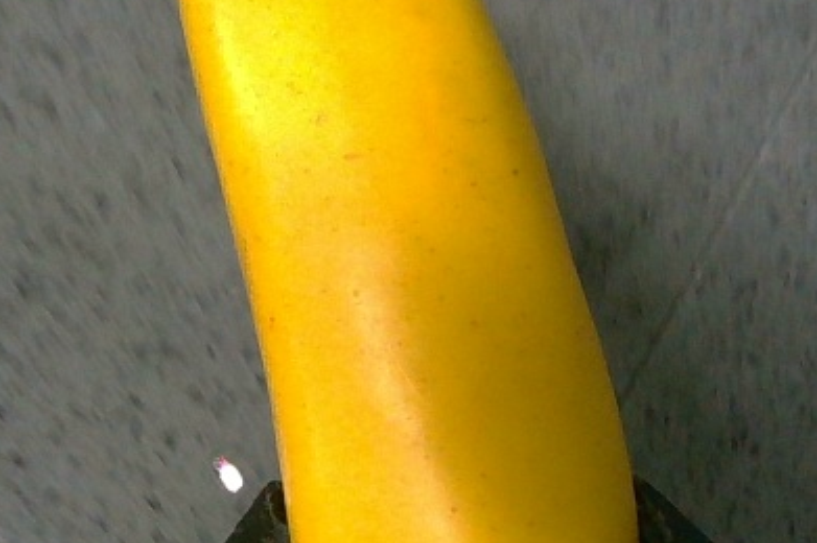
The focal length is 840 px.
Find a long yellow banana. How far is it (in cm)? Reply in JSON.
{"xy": [458, 479], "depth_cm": 7.3}
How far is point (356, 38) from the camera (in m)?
0.080
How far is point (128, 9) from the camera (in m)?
0.167
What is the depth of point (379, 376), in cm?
7.6
